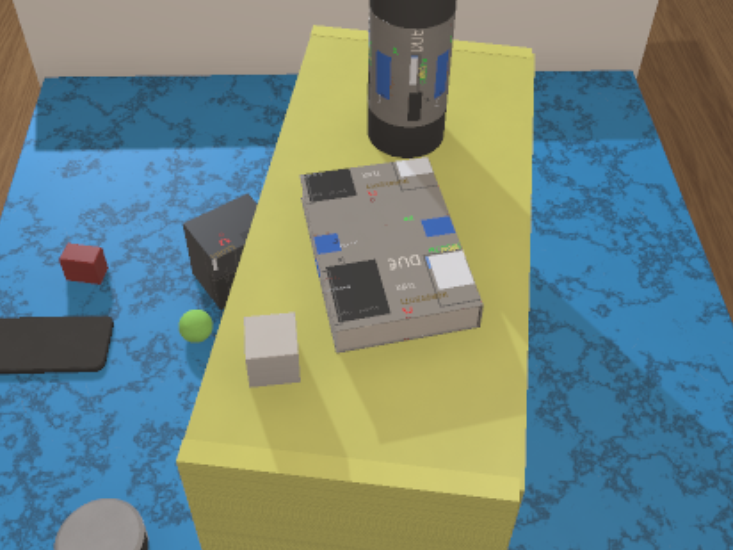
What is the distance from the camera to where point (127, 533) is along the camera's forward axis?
0.936 m

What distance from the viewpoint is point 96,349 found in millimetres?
1104

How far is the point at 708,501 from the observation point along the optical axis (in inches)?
39.03

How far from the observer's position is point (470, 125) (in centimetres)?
89.6

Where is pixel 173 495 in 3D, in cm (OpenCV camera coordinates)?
(-20.2, 23.2, 99.8)

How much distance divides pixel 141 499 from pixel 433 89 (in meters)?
0.532

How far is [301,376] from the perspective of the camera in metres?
0.710

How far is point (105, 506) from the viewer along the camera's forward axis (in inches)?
37.53

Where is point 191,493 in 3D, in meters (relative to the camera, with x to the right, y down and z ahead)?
(-0.130, 0.162, 0.703)

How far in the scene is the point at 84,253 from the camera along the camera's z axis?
1153 millimetres

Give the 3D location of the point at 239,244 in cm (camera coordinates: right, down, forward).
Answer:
(-15.0, -3.7, 109.2)

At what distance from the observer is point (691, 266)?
3.942ft

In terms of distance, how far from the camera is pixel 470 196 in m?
0.833
